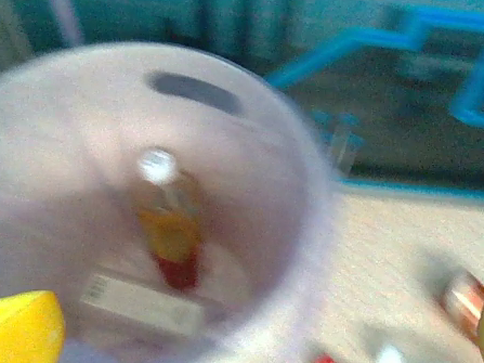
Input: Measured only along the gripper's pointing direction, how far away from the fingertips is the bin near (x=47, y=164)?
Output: 26.3 cm
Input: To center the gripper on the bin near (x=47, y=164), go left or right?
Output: Left
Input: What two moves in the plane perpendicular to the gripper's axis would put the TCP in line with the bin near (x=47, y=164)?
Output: Left by 20.0 cm, down by 9.9 cm
